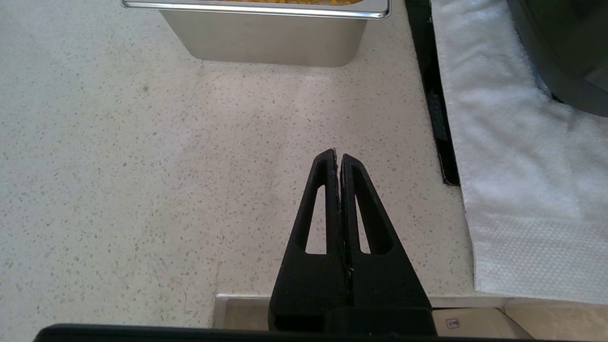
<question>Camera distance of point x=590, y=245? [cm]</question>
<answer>26.4 centimeters</answer>
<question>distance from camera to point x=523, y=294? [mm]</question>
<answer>254 millimeters</answer>
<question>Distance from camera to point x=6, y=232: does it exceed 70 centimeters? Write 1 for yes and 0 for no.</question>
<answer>0</answer>
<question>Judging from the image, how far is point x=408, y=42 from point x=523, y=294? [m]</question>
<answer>0.307 meters</answer>
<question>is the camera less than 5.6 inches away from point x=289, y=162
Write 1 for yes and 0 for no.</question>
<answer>0</answer>
